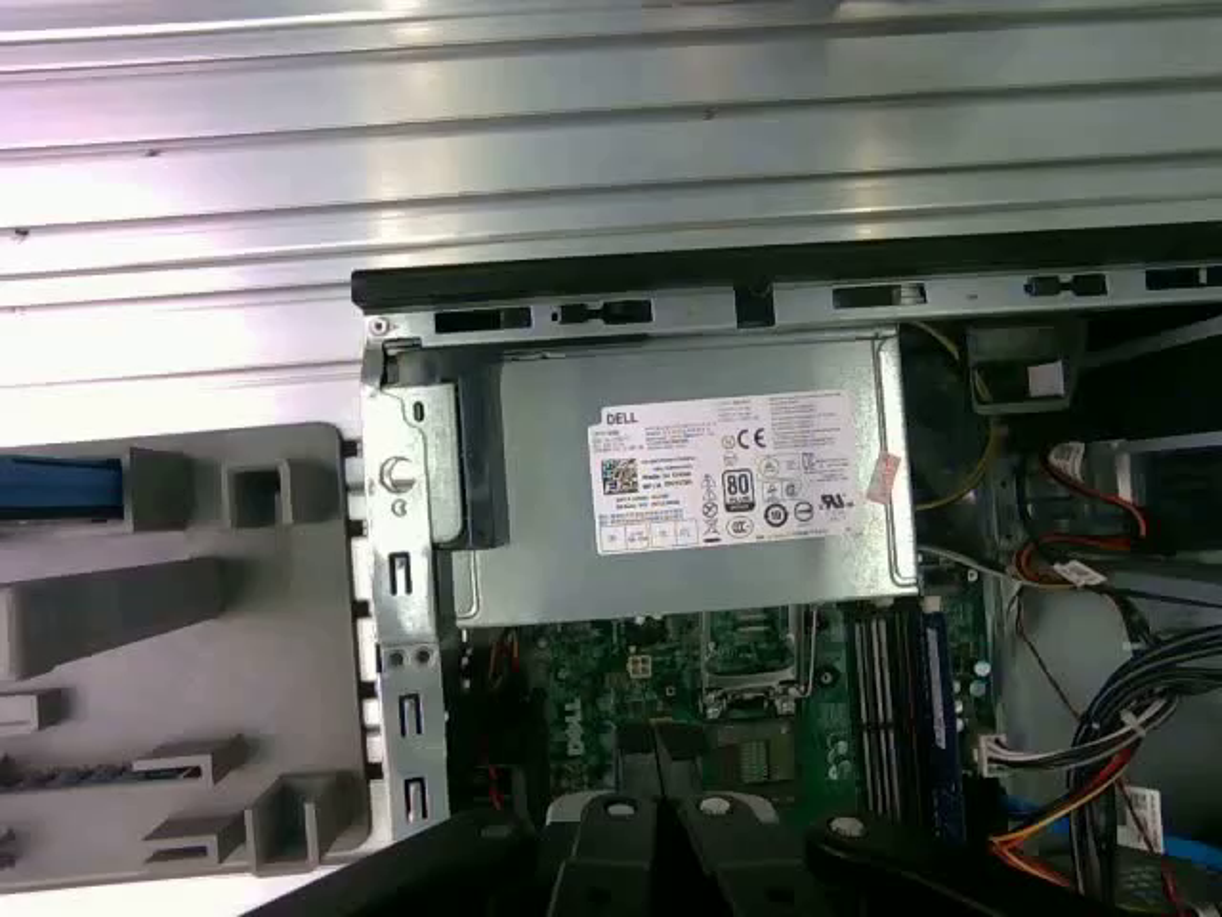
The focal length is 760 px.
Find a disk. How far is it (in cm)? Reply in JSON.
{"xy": [58, 490], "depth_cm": 29.4}
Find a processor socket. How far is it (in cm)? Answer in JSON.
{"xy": [749, 673], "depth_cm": 35.7}
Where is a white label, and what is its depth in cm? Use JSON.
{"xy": [736, 472], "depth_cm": 22.0}
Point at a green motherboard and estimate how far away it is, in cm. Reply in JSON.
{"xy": [611, 690], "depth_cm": 35.5}
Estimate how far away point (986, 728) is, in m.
0.353
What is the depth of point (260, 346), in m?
0.378
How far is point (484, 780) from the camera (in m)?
0.220
